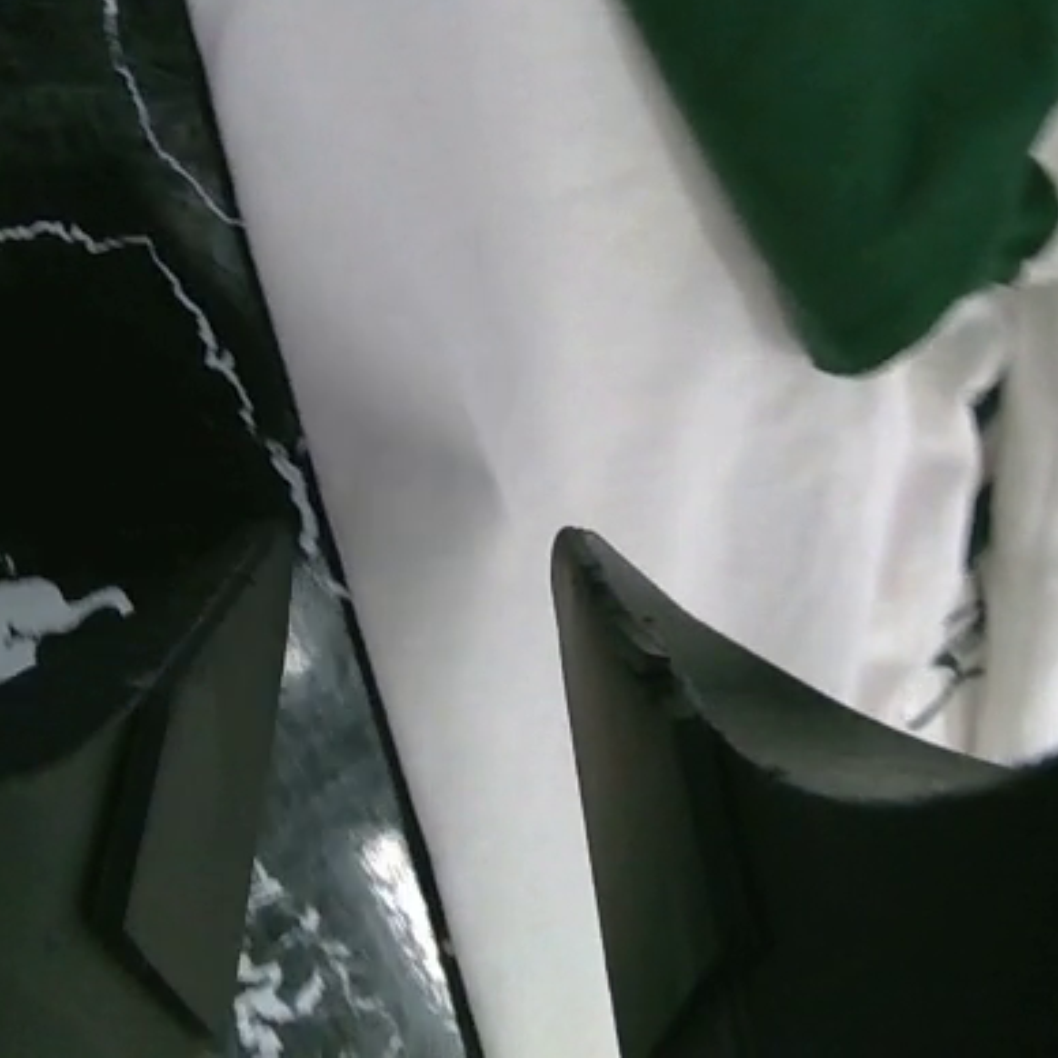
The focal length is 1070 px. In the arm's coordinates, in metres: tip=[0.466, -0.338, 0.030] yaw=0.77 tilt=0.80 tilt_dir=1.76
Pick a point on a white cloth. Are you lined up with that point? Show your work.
White cloth: pixel (535, 342)
Going straight down, the gripper lands at: (384, 527)
Offset right in the picture ≈ 0.025 m
Offset up in the picture ≈ 0.026 m
Picture right, in the arm's axes = (cos(yaw), sin(yaw)) = (cos(0.77), sin(0.77)) = (0.718, 0.696)
Picture up, in the arm's axes = (-sin(yaw), cos(yaw)) = (-0.696, 0.718)
Move = offset right × picture right + offset up × picture up = 0.025 × (0.718, 0.696) + 0.026 × (-0.696, 0.718) = (0.000, 0.036) m
Target = tip + move = (0.466, -0.338) + (0.000, 0.036) = (0.466, -0.302) m
Length of the move = √(0.000² + 0.036²) = 0.036 m
Lined up (within 0.02 m)? 0.036 ≥ 0.02, so no
